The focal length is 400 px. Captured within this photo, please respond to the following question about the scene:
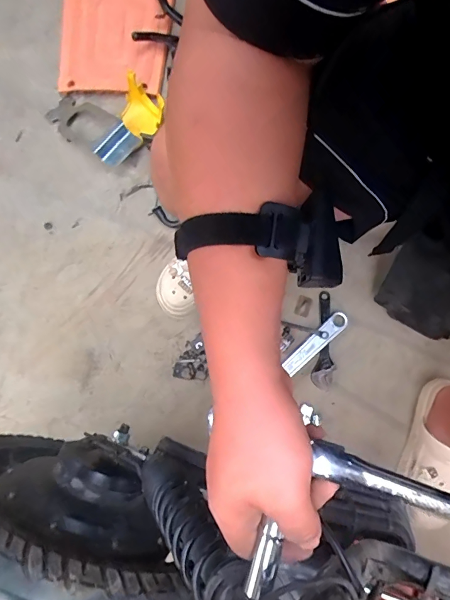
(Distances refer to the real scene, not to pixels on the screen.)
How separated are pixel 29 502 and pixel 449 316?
688 millimetres

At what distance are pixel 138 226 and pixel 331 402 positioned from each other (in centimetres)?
55.5

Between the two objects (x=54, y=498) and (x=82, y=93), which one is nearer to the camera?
(x=54, y=498)

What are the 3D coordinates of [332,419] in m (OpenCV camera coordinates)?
(0.221, 0.242, 0.808)

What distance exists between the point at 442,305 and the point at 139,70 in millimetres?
869

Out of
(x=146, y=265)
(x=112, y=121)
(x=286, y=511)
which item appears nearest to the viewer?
(x=286, y=511)

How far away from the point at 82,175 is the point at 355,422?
790mm

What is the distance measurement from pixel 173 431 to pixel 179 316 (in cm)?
22.5

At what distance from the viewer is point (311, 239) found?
28.9 cm

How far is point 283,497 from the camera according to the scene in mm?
231

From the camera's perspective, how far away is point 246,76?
24.7 cm

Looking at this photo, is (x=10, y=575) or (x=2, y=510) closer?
(x=10, y=575)

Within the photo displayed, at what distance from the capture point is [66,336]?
2.649 ft

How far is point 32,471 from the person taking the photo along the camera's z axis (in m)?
0.53

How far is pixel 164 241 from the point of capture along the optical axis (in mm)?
894

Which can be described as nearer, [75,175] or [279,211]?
[279,211]

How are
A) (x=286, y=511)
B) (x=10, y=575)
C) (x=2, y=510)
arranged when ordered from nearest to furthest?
(x=286, y=511) → (x=10, y=575) → (x=2, y=510)

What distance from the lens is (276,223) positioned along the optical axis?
0.25 metres

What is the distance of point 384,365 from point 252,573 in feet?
2.11

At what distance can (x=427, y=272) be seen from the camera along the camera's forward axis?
63.2 cm

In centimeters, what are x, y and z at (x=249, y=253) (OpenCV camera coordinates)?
(1.6, -2.9, 25.0)

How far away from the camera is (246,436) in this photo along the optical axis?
0.783ft

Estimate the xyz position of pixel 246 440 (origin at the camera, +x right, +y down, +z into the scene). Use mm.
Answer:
(13, 83, 238)
